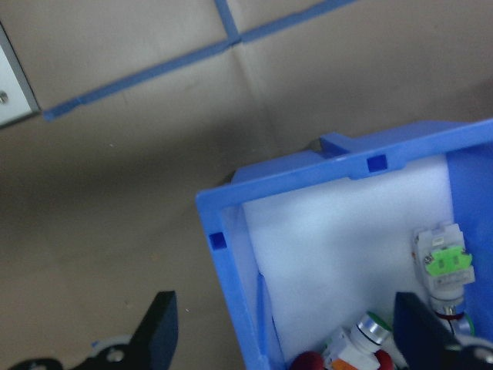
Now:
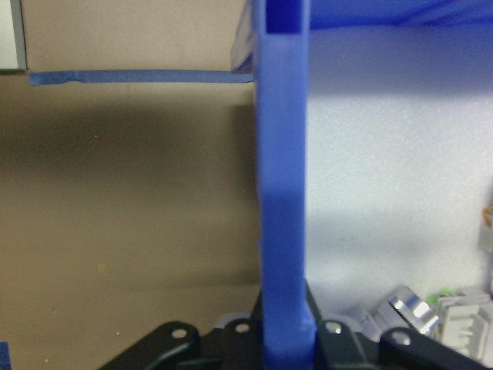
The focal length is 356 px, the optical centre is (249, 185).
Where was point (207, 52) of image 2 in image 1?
[178, 37]
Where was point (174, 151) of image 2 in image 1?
[180, 137]
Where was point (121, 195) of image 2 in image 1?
[150, 190]
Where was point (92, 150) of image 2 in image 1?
[113, 160]
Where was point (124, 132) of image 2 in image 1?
[133, 135]
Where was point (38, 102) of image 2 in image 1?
[58, 134]
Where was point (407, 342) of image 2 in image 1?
on the gripper
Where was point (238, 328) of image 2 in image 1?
on the gripper
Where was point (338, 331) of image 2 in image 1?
on the gripper
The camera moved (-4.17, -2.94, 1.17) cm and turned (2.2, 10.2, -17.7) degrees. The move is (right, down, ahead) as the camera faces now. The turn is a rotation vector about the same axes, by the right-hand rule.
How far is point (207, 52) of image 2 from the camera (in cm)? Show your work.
Match in image 1: (178, 37)
Lens distortion: small
With the camera's turn undone = (178, 37) rotated by (-2.2, -10.2, 17.7) degrees = (161, 22)
Shift in x = 161 - 207 = -46 px
Pixels from centre = 161 - 249 = -88 px
Depth = (focal length * move right - pixels from centre * move ahead) / shift = (356 * (-4.17) - (-88) * 1.17) / (-46) = (-1484.52 - (-102.96)) / (-46) = -1381.56 / (-46) = 30.0 cm
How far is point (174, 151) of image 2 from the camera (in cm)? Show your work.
Match in image 1: (180, 137)
Lens distortion: small
With the camera's turn undone = (180, 137) rotated by (-2.2, -10.2, 17.7) degrees = (130, 119)
Shift in x = 130 - 174 = -44 px
Pixels from centre = 130 - 249 = -119 px
Depth = (focal length * move right - pixels from centre * move ahead) / shift = (356 * (-4.17) - (-119) * 1.17) / (-44) = (-1484.52 - (-139.23)) / (-44) = -1345.29 / (-44) = 30.6 cm
